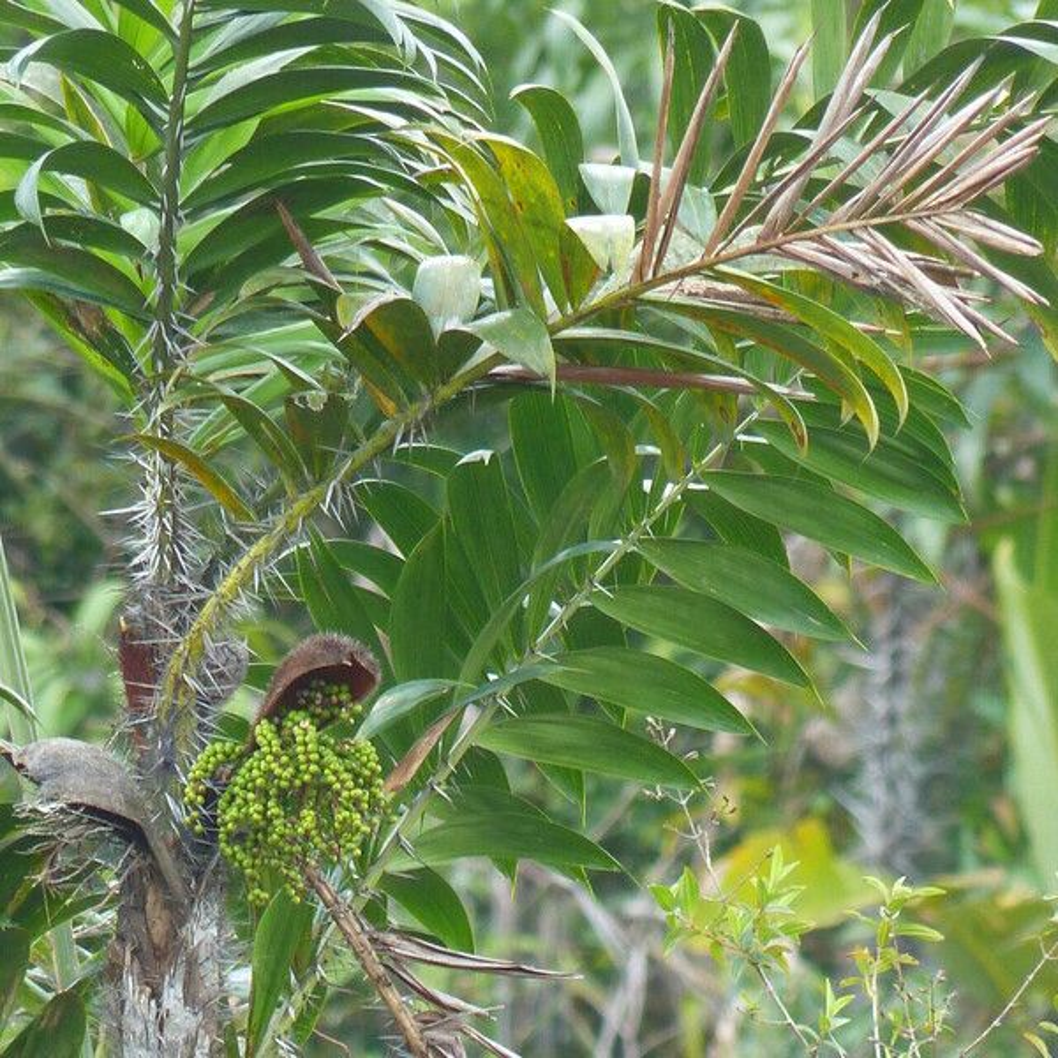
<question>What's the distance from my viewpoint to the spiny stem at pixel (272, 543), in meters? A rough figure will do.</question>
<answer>2.4</answer>
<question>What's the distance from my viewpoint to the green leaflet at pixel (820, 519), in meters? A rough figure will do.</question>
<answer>2.5</answer>
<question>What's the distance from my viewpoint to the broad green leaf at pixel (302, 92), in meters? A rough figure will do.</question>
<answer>2.4</answer>
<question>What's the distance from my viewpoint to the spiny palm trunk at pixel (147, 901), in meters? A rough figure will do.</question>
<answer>2.4</answer>
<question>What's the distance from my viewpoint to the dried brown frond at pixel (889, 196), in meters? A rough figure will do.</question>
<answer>2.1</answer>
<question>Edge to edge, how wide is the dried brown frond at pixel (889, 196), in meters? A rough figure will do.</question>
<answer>0.2</answer>
